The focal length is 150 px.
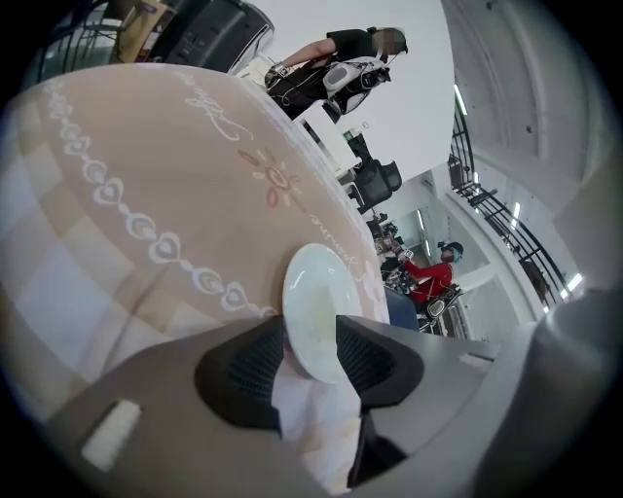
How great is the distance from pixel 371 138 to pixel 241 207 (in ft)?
6.029

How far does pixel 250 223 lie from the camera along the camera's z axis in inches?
4.44

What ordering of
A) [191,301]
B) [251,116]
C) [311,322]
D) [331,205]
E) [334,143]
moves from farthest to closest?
[334,143] > [331,205] > [251,116] > [311,322] > [191,301]

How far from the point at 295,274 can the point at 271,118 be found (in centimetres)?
31.3

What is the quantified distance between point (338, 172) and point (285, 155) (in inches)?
21.17

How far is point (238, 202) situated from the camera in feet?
0.359

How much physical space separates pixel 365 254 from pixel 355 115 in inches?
61.43

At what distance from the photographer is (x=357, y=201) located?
3.298 feet

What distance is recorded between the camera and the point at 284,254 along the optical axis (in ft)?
0.433

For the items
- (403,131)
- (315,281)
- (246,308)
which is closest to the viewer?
(246,308)

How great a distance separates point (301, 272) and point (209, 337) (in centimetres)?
9.1

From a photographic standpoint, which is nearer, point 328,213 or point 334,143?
point 328,213

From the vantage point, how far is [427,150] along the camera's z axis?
1.357 meters

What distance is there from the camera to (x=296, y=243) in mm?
153

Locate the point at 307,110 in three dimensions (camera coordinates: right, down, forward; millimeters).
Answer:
(-20, -590, 503)

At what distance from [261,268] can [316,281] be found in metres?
0.069

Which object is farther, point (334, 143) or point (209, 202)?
point (334, 143)

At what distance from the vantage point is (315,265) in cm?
16.1

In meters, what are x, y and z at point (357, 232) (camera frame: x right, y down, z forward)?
(0.127, -0.037, 0.394)

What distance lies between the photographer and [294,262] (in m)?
0.126

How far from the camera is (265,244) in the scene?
118 millimetres

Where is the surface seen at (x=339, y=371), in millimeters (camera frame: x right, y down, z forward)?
(28, 126, 120)

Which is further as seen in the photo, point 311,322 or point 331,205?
point 331,205
